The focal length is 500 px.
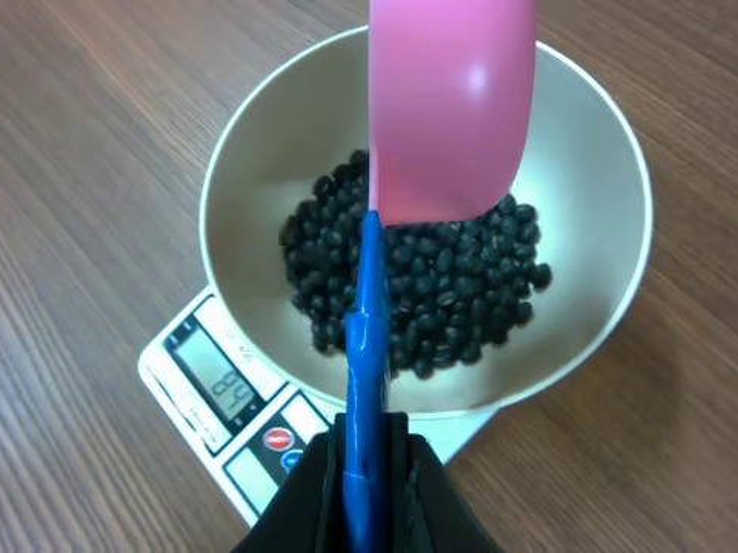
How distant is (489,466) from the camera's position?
0.809 ft

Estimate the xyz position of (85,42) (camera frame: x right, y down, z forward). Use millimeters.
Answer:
(-218, -180, 381)

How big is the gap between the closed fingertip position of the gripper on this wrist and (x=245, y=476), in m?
0.173

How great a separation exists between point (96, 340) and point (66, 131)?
0.161 meters

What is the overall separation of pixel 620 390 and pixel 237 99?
0.297 m

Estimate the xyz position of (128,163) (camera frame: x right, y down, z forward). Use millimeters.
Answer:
(-163, -77, 337)

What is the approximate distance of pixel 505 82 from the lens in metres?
0.106

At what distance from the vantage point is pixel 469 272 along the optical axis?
9.06 inches

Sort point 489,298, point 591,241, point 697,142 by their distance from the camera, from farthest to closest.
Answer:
point 697,142 → point 489,298 → point 591,241

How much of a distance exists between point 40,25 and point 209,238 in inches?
13.29

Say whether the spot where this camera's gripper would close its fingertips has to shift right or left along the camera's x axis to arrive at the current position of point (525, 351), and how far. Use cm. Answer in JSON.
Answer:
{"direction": "right", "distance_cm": 6.5}

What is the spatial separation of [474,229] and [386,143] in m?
0.130

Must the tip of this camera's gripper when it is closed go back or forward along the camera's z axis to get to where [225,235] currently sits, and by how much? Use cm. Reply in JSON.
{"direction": "forward", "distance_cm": 11.1}

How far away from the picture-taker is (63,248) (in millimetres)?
322

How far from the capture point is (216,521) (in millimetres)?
255

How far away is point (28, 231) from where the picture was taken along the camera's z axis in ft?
1.083

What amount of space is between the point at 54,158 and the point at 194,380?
20.5cm

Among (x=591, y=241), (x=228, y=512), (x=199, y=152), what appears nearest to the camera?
(x=591, y=241)

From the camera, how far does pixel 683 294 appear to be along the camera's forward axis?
261mm

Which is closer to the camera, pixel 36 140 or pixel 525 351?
pixel 525 351

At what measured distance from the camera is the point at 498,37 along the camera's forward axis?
103 mm

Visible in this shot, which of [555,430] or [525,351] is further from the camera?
[555,430]

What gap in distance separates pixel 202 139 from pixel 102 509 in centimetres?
23.0

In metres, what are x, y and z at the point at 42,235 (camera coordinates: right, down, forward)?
(-0.216, -0.027, 0.327)

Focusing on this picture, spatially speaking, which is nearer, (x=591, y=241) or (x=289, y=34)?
(x=591, y=241)

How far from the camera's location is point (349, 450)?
7.7 cm

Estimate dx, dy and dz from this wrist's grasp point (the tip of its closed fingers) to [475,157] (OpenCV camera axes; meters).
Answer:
(0.024, -0.062, 0.019)
